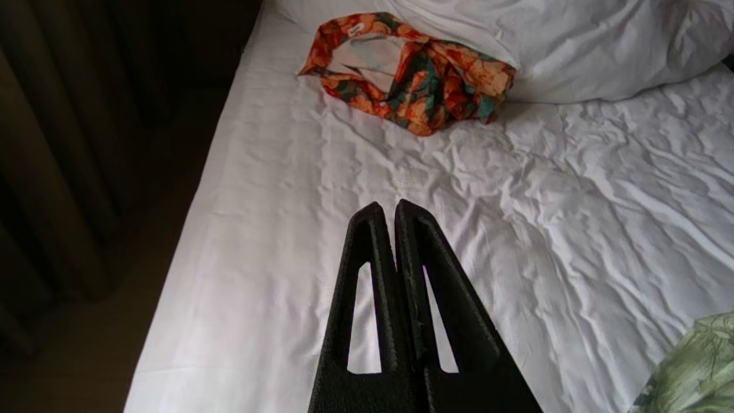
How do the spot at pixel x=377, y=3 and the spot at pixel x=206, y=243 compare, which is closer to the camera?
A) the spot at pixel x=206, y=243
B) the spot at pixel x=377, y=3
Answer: A
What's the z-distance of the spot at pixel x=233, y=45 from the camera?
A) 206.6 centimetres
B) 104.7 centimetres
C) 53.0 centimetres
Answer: A
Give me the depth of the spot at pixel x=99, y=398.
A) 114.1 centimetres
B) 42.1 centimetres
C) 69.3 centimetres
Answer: A
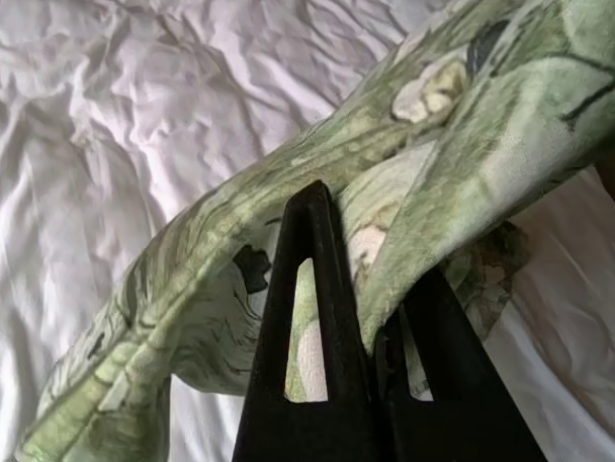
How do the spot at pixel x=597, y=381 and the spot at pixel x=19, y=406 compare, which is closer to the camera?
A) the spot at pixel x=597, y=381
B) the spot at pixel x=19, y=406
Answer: B
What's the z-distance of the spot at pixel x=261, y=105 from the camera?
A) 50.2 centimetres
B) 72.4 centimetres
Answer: B
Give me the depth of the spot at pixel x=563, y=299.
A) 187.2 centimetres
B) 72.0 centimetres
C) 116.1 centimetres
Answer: B
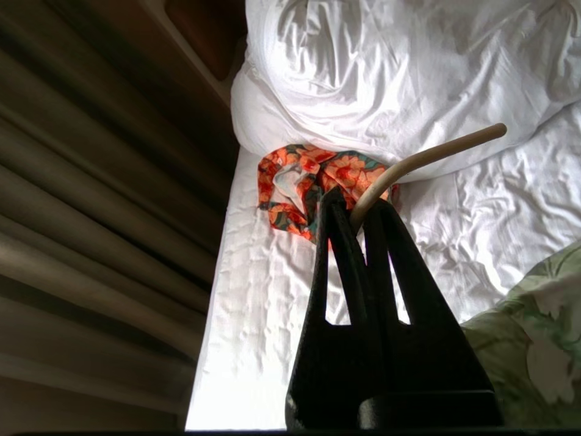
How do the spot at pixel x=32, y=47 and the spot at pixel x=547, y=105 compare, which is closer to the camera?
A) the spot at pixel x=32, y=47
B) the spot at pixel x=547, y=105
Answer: B
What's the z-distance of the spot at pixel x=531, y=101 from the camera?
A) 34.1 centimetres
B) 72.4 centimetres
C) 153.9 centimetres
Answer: B
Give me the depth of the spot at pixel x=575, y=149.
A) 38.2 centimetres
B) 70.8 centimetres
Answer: B
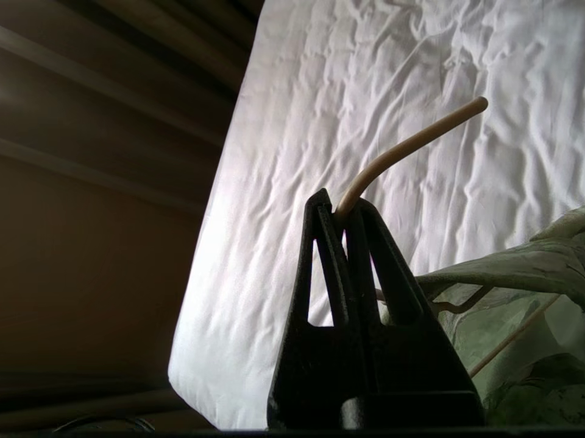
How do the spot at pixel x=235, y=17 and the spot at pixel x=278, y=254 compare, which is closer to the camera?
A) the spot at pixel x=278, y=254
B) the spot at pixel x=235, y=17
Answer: A
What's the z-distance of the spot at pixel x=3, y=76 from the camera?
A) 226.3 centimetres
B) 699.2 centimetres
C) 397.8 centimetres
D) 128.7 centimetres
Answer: D
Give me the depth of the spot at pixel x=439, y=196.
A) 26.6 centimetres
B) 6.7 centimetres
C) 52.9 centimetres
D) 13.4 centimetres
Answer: C
